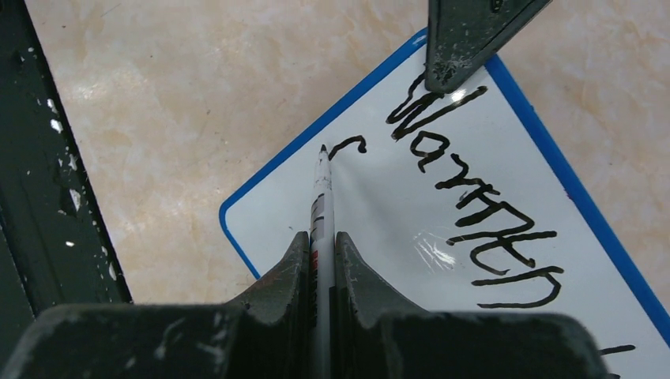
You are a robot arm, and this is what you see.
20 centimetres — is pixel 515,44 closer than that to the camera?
No
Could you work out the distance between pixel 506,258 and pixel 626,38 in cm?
About 33.6 centimetres.
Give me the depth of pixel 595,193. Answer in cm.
Somewhere near 33.2 centimetres.
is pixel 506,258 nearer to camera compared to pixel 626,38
Yes
